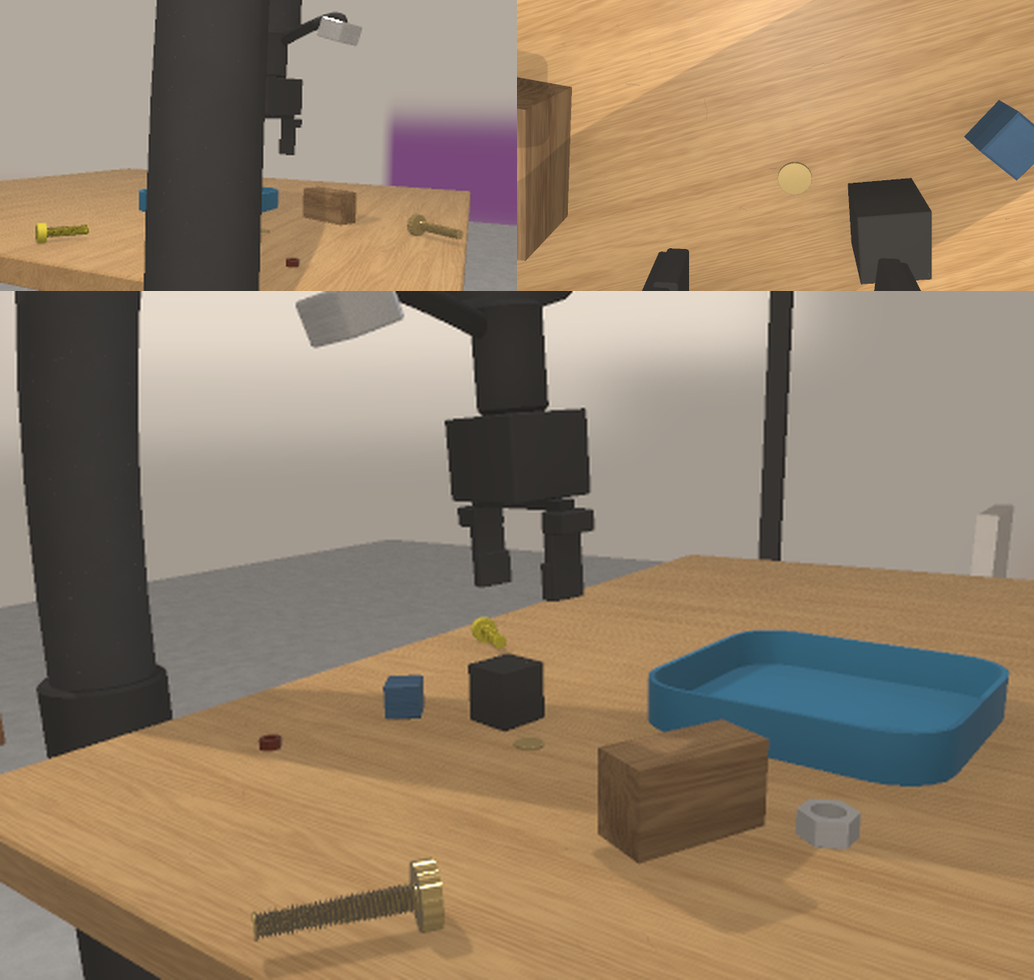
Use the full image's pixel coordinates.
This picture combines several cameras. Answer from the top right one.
### The coin vs the block near (x=889, y=227), closer to tool tip?
block

